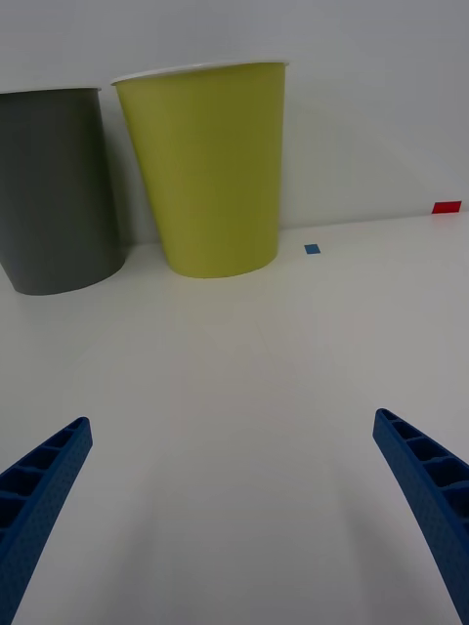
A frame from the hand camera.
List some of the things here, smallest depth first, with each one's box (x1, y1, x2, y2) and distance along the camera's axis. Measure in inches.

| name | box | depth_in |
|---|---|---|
| yellow-green paper cup | [112, 62, 285, 277] | 15.9 |
| dark gray paper cup | [0, 88, 124, 295] | 18.4 |

